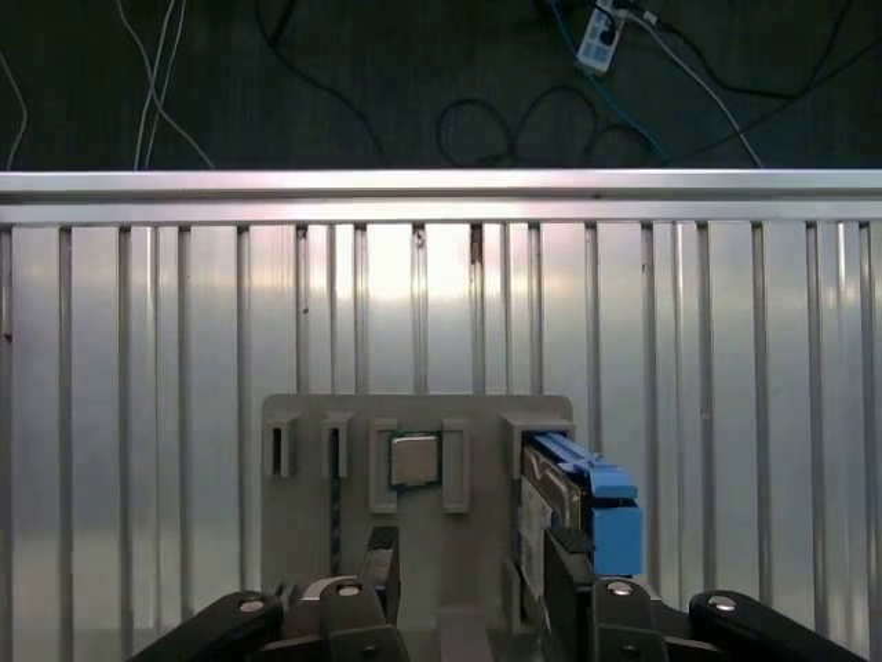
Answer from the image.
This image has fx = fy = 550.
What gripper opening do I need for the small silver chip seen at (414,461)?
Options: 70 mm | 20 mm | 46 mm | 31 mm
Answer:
31 mm
